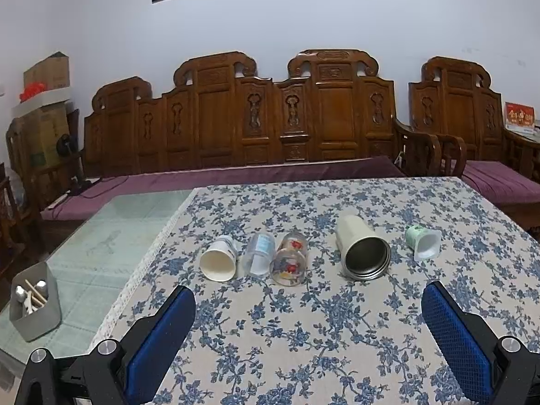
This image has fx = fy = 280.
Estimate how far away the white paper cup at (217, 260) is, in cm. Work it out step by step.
Actual size ≈ 9.2 cm
Endpoints: (216, 282), (220, 235)
Apparent size = √((220 − 216)² + (282 − 235)²) = 47 px
Depth = focal length × actual size / apparent size = 280 × 9.2 / 47 = 54.8 cm
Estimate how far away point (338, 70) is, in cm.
148.8
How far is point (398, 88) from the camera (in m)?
1.549
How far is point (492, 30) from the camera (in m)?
1.360
